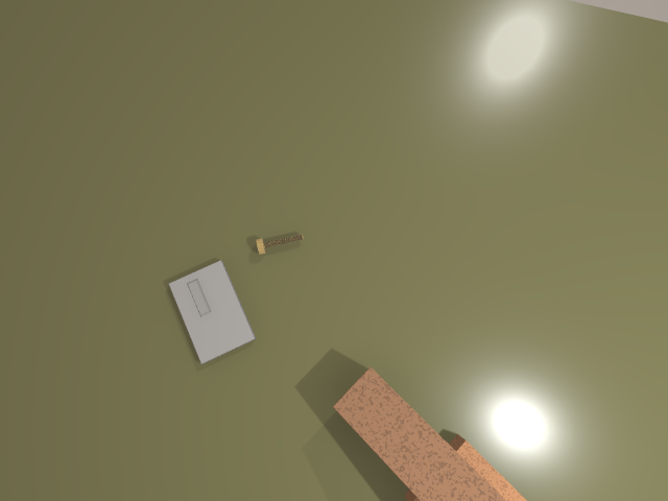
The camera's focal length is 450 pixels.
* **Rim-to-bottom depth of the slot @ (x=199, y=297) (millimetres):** 3
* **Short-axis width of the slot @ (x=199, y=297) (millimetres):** 11
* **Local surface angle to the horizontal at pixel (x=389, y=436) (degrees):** 15
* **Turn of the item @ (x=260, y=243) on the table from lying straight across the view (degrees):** 14
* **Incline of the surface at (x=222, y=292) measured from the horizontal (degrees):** 0
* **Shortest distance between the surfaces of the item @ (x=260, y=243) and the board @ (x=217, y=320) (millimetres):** 35
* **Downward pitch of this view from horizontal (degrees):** 80
